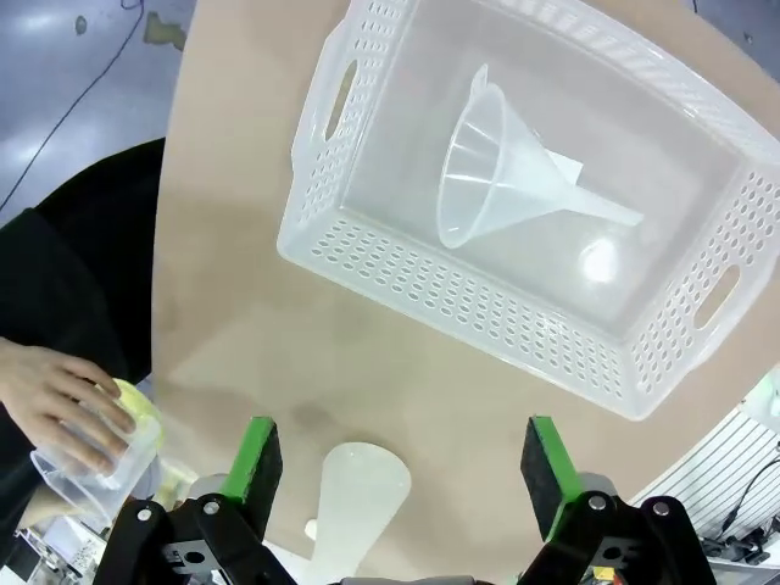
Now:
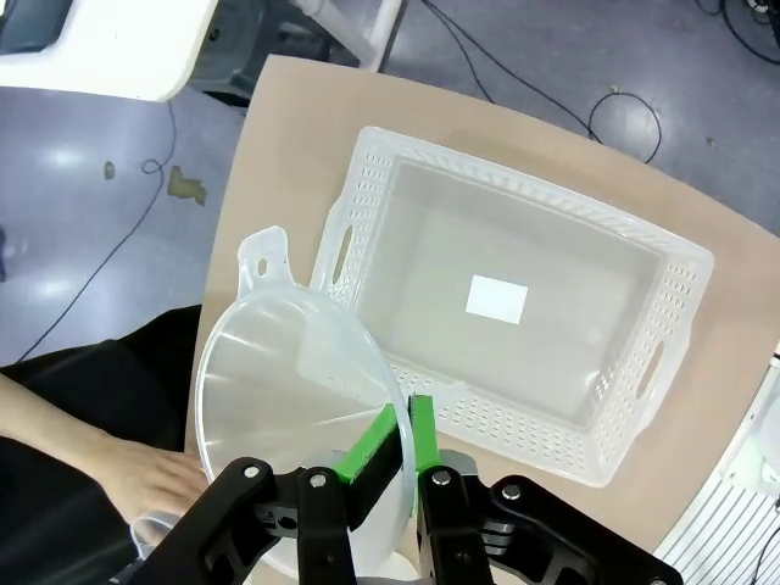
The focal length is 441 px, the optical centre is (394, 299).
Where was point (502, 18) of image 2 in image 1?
out of view
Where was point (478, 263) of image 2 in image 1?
[519, 122]
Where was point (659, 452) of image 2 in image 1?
[691, 378]
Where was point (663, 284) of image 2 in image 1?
[739, 192]
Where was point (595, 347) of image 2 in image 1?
[648, 250]
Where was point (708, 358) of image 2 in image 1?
[764, 287]
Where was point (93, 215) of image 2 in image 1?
[63, 71]
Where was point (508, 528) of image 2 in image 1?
on the gripper
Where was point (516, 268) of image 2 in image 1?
[568, 137]
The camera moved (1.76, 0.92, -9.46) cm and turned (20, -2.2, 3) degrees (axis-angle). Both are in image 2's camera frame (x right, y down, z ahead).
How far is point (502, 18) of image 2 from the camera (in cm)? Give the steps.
Same point in image 1: out of view, so can't triangulate
Estimated depth ≈ 107.3 cm
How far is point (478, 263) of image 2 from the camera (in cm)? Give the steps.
Same point in image 1: (519, 122)
Lens distortion: too large to triangulate
Estimated depth ≈ 39.2 cm
